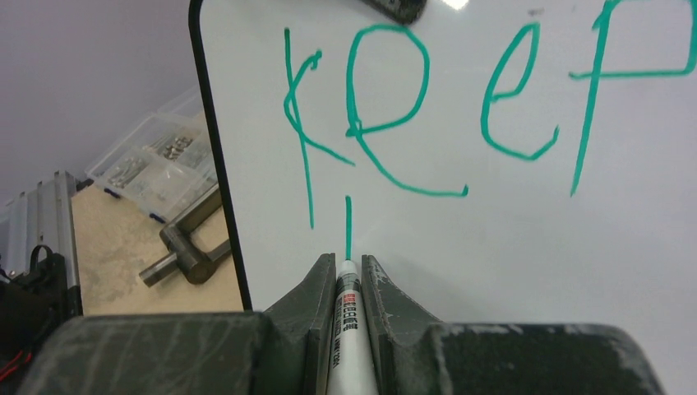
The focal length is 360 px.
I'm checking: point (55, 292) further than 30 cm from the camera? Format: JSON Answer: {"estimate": true}
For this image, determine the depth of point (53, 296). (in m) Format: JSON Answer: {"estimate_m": 0.401}
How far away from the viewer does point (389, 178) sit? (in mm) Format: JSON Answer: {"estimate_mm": 158}
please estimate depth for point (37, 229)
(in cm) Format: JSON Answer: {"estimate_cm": 50.0}
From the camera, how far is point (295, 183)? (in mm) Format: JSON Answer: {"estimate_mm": 169}
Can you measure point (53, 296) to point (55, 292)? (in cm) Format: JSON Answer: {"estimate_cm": 0.7}
